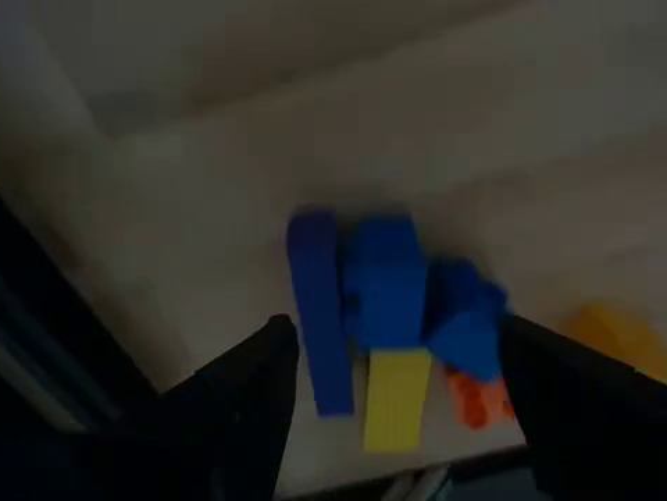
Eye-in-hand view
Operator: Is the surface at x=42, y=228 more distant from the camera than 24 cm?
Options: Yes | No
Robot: No
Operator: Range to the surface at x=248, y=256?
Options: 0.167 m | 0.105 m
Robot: 0.167 m
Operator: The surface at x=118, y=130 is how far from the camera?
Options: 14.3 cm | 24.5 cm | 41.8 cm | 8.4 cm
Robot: 14.3 cm
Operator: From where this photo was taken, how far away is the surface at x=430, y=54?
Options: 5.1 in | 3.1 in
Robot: 5.1 in
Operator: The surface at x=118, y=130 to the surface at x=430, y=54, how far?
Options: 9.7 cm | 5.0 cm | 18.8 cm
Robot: 9.7 cm
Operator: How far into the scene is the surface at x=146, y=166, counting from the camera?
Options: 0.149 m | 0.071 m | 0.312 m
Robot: 0.149 m
